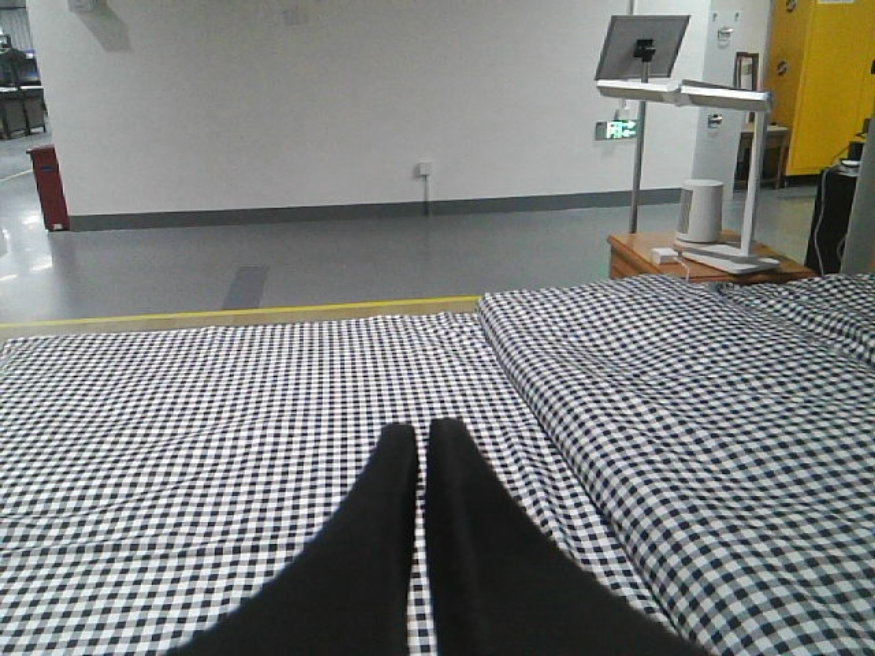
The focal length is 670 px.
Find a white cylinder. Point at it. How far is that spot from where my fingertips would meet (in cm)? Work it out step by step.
Where the fingertips would meet: at (425, 469), depth: about 12.0 cm
White cylinder: at (700, 224), depth: about 197.3 cm
Forward = object depth - fingertip depth = 197.3 - 12.0 = 185.3 cm
Right of the fingertips: about 80.1 cm
Down from the fingertips: about -25.0 cm
Distance = sqrt(forward^2 + right^2 + down^2) = sqrt(185.3^2 + 80.1^2 + (-25.0)^2) = 203.4 cm
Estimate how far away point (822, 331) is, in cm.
128.0
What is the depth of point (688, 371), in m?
1.063
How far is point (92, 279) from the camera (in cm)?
361.0
